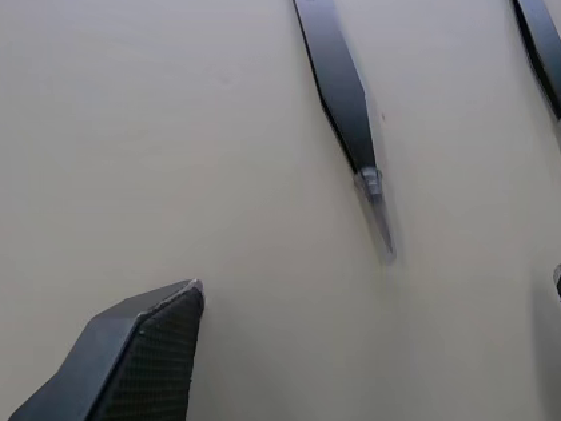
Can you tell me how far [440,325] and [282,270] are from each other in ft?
0.11

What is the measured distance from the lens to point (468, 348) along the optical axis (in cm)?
10.0

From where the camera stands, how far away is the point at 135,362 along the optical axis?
0.07m

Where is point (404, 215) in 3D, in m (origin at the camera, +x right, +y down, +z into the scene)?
(0.027, 0.001, 0.115)

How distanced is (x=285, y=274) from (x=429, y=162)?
0.149 feet

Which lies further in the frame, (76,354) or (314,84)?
(314,84)

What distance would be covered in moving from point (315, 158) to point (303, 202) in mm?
12

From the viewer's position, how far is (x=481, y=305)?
4.13 inches

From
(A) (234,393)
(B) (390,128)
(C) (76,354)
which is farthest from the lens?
(B) (390,128)

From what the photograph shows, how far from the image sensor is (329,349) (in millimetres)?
100

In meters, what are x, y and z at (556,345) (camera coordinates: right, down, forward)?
(0.056, 0.027, 0.100)

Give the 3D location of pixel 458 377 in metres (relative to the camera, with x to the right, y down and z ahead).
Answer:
(0.034, 0.032, 0.097)

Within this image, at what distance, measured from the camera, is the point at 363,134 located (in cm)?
12.2

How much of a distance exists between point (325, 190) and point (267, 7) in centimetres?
6.0

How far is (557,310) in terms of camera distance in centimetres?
10.5

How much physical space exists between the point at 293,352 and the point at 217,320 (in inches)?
0.62

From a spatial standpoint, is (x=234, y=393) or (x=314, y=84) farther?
(x=314, y=84)

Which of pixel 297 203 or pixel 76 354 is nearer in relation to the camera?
pixel 76 354

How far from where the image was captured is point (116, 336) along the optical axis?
0.07 m

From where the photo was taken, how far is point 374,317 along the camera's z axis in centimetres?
10.3

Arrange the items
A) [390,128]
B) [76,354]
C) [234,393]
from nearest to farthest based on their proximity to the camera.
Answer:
[76,354] < [234,393] < [390,128]

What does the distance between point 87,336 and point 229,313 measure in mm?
35

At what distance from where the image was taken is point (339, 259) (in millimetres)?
109
